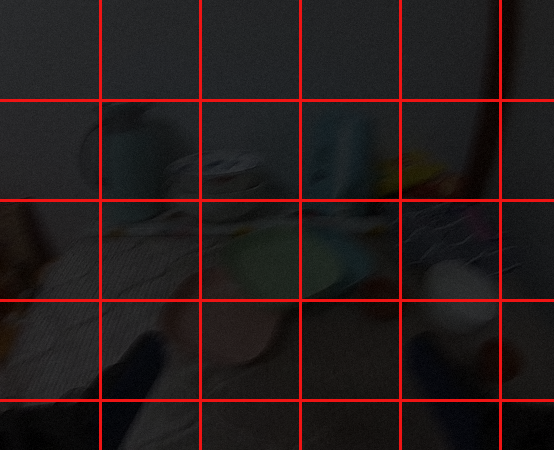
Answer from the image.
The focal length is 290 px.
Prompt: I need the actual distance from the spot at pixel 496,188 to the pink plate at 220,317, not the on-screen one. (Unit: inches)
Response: About 29.6 inches apart.

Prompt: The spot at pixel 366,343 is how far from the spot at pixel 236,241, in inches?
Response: I get 8.8 inches.

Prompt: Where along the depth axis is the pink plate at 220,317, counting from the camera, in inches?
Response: The camera is 14.0 inches from the pink plate at 220,317.

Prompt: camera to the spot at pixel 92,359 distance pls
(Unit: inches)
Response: Approximately 11.1 inches.

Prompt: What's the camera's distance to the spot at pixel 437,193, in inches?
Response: Roughly 21.3 inches from the viewpoint.

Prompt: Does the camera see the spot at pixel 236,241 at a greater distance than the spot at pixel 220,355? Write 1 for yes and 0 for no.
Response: 1

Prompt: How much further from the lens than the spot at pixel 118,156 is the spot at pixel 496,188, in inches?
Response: The gap is 5.8 inches.

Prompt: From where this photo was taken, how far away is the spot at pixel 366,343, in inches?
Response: I'd say 13.1 inches.

